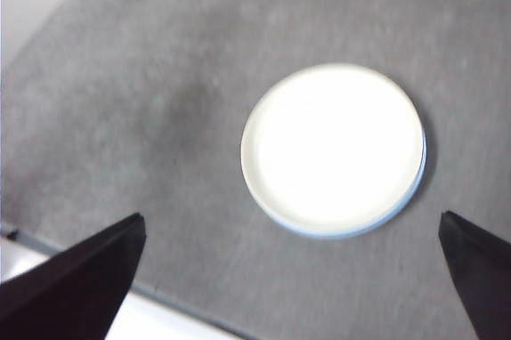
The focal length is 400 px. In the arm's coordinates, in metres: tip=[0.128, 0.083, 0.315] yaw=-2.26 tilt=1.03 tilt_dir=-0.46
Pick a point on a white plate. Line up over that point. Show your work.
White plate: pixel (331, 148)
Going straight down, the gripper lands: below the picture
Gap right in the picture ≈ -0.053 m
Gap up in the picture ≈ 0.208 m
Picture right, in the arm's axes = (cos(yaw), sin(yaw)) = (cos(-2.26), sin(-2.26)) = (-0.636, -0.772)
Picture up, in the arm's axes = (-sin(yaw), cos(yaw)) = (0.772, -0.636)
Move = gap right × picture right + gap up × picture up = -0.053 × (-0.636, -0.772) + 0.208 × (0.772, -0.636) = (0.194, -0.091) m
Target = tip + move = (0.128, 0.083) + (0.194, -0.091) = (0.322, -0.008) m
Length of the move = √(0.194² + (-0.091)²) = 0.214 m
Lined up before moving (within 0.02 m)? 0.214 ≥ 0.02, so no
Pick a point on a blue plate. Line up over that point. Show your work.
Blue plate: pixel (409, 192)
Going straight down, the gripper lands: below the picture
Gap right in the picture ≈ 0.026 m
Gap up in the picture ≈ 0.135 m
Picture right, in the arm's axes = (cos(yaw), sin(yaw)) = (cos(-2.26), sin(-2.26)) = (-0.636, -0.772)
Picture up, in the arm's axes = (-sin(yaw), cos(yaw)) = (0.772, -0.636)
Move = gap right × picture right + gap up × picture up = 0.026 × (-0.636, -0.772) + 0.135 × (0.772, -0.636) = (0.088, -0.106) m
Target = tip + move = (0.128, 0.083) + (0.088, -0.106) = (0.216, -0.023) m
Length of the move = √(0.088² + (-0.106)²) = 0.138 m
Lined up before moving (within 0.02 m)? 0.138 ≥ 0.02, so no
